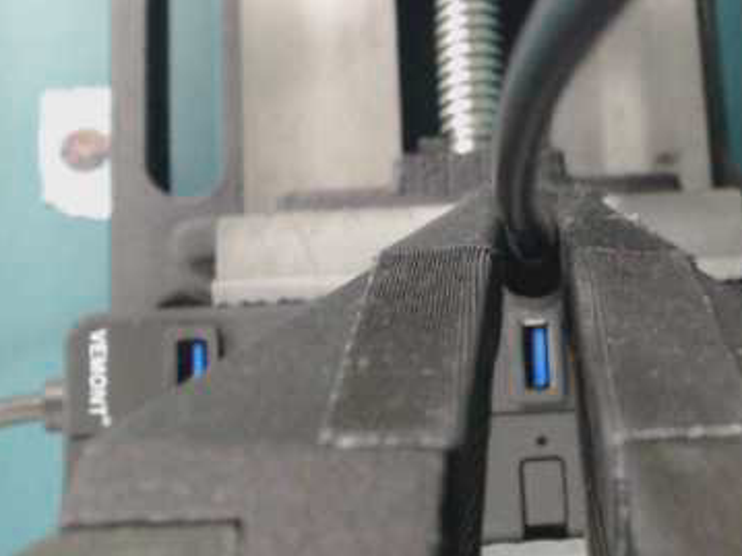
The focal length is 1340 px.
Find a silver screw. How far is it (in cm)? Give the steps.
Pixel: (470, 52)
Opposite edges: (437, 6), (497, 4)
Apparent size = √((497 - 437)² + (6 - 4)²) = 60 px
True size ≈ 1.2 cm
Distance from the camera = focal length × true size / apparent size = 1340 × 1.2 / 60 = 26.8 cm
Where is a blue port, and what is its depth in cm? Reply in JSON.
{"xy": [534, 333], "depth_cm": 24.9}
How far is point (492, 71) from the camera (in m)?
0.271
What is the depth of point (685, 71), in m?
0.288
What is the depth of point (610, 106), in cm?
28.6
